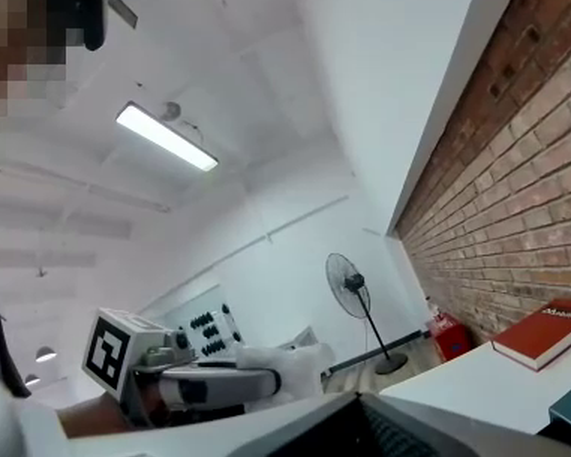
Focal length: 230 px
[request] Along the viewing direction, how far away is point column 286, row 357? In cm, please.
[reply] 19.3 cm from the camera.
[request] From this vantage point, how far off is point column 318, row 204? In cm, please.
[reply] Approximately 313.4 cm.
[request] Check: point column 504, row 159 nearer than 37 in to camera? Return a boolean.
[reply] true
